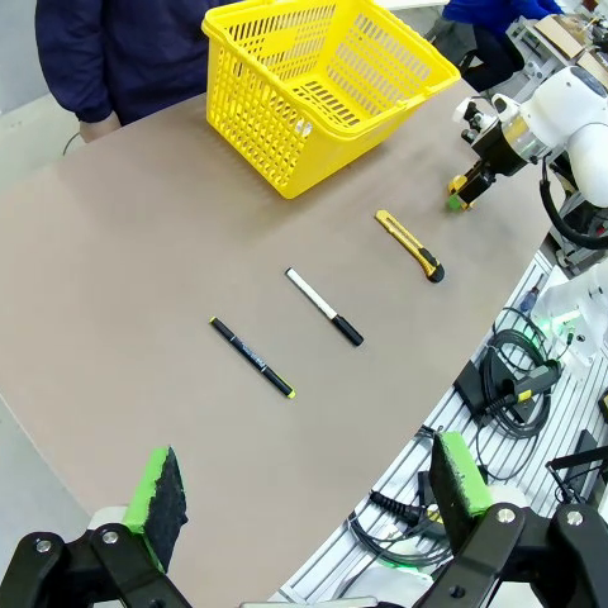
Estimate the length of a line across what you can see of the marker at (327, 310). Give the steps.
Real size ≈ 13.7 cm
Edges: (287, 270), (360, 343)
Size in pixels = √((360 - 287)² + (343 - 270)²) = 103 px
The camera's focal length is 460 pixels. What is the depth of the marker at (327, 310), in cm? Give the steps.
Distance from the camera = focal length × real size / size in pixels = 460 × 13.7 / 103 = 61.2 cm
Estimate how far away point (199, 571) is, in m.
0.43
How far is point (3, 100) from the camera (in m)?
1.59
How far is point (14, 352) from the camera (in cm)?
45.6
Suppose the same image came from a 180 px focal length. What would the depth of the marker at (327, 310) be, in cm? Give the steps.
Distance from the camera = focal length × real size / size in pixels = 180 × 13.7 / 103 = 23.9 cm
